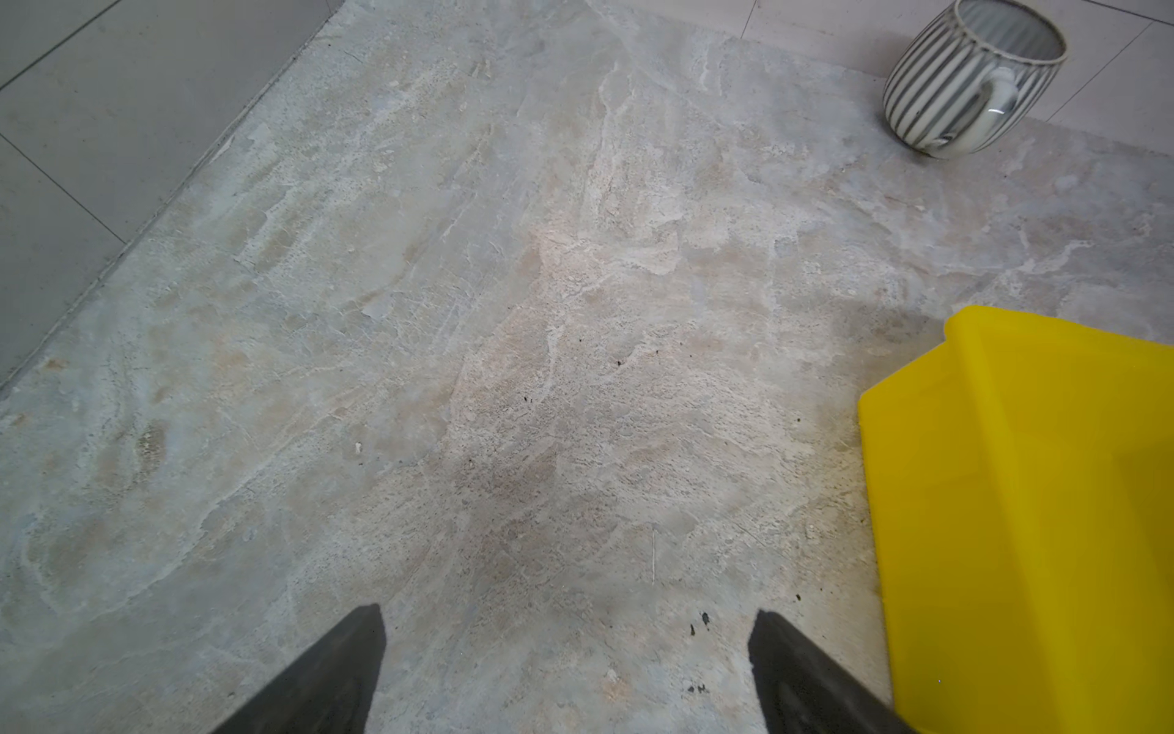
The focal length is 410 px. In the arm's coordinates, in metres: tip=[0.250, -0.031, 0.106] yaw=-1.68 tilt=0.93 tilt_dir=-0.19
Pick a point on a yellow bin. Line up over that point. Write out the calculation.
Yellow bin: at (992, 472)
Spot straight below the gripper: (543, 612)
Error right in the image ≈ 0.180 m
Error up in the image ≈ 0.047 m
Image right, in the arm's axes = (cos(yaw), sin(yaw)) = (cos(-1.68), sin(-1.68)) = (-0.109, -0.994)
Image up, in the arm's axes = (-sin(yaw), cos(yaw)) = (0.994, -0.109)
Move = error right × image right + error up × image up = 0.180 × (-0.109, -0.994) + 0.047 × (0.994, -0.109) = (0.027, -0.184) m
New position = tip + move = (0.250, -0.031) + (0.027, -0.184) = (0.277, -0.215) m
Length of the move = √(0.027² + (-0.184)²) = 0.186 m
Lined up already (within 0.02 m)? 0.186 ≥ 0.02, so no
